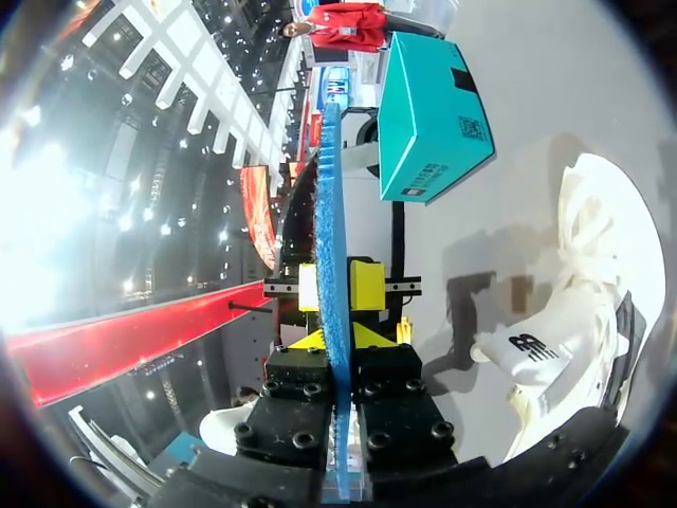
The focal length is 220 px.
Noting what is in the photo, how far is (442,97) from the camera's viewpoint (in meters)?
0.278

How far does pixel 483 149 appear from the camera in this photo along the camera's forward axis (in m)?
0.279

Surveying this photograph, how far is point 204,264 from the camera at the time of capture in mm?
5374

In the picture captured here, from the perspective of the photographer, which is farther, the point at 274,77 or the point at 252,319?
the point at 274,77

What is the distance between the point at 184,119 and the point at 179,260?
12.332 ft

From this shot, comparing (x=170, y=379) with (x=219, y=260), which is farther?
(x=219, y=260)

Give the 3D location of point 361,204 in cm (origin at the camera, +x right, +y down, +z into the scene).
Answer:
(23.9, -46.3, 257.3)

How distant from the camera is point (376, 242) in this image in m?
2.529

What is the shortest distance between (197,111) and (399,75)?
21.446 feet

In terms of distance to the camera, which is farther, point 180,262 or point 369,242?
point 180,262

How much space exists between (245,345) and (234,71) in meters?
8.956

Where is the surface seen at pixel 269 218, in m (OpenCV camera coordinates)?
(-2.080, -0.761, 6.278)

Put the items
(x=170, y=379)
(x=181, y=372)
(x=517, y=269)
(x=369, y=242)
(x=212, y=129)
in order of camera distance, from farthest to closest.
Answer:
(x=212, y=129) > (x=181, y=372) > (x=170, y=379) > (x=369, y=242) > (x=517, y=269)

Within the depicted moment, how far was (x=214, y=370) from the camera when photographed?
5.106 m

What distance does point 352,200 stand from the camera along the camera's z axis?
257.8cm

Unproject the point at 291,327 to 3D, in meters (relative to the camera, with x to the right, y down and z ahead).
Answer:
(-0.584, 0.982, 2.492)

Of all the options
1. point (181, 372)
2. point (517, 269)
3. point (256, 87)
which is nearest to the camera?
point (517, 269)

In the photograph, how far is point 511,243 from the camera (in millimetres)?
252

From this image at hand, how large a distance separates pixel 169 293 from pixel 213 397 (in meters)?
3.440

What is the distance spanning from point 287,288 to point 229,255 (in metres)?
6.944

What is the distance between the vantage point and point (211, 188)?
217.36 inches

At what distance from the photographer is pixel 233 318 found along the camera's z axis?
5939 millimetres

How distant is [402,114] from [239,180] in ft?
23.305
